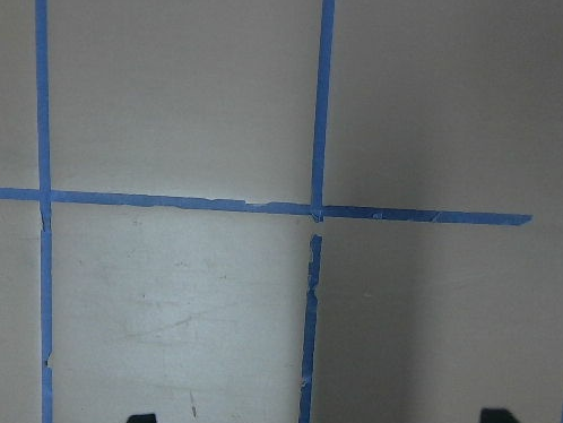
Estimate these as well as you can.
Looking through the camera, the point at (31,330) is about 47.5 cm away.
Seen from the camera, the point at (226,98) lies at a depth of 45.0 cm.
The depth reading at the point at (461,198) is 45.7 cm.
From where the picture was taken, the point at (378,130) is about 45.1 cm away.
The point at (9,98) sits 45.3 cm from the camera.
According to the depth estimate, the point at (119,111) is 45.3 cm from the camera.
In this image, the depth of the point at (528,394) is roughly 47.4 cm.
